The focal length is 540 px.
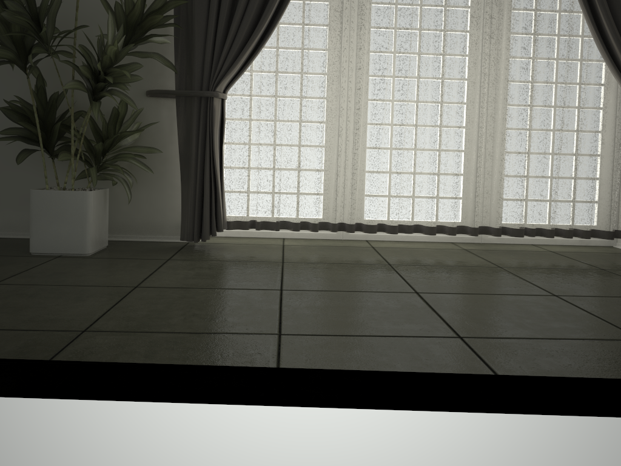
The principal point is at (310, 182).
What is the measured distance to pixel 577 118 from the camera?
3490 mm

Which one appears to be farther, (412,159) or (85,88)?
(412,159)

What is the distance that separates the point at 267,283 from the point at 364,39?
70.0 inches

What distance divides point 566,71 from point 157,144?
2.69m

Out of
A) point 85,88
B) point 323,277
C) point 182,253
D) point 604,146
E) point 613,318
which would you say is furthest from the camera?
point 604,146

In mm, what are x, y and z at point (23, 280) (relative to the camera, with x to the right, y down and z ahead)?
(-1245, 424, 2326)

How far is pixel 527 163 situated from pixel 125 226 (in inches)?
104

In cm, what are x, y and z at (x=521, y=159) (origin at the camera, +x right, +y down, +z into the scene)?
(137, -15, 348)

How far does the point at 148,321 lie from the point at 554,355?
1.29 metres

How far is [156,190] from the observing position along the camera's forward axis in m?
3.49

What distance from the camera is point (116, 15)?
9.51ft

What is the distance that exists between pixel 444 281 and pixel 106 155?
6.76ft

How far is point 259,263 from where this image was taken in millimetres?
2869

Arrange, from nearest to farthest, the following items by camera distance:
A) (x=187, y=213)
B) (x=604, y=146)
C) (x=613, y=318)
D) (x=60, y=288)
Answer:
(x=613, y=318), (x=60, y=288), (x=187, y=213), (x=604, y=146)

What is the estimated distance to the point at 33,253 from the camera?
2900mm

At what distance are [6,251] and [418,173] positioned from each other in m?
2.50

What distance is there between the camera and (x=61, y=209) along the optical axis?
9.47ft

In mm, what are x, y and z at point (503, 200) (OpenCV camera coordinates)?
(1254, 118, 3488)

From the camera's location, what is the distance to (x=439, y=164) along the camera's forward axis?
3.46m

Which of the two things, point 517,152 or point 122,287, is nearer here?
point 122,287

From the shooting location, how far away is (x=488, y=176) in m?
3.57

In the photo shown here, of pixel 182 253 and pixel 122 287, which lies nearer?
pixel 122 287

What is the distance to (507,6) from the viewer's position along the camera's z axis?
345 cm
